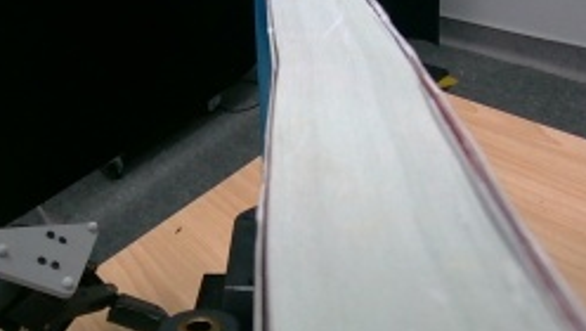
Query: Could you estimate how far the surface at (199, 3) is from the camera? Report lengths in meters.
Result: 1.450 m
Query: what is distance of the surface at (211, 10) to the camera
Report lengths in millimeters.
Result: 1487 mm
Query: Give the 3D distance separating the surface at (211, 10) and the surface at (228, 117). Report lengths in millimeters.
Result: 365 mm
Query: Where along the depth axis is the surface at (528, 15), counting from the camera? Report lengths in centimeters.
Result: 154.3 cm
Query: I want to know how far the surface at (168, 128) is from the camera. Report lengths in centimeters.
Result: 171.2 cm
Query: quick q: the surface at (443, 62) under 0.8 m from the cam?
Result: Nope
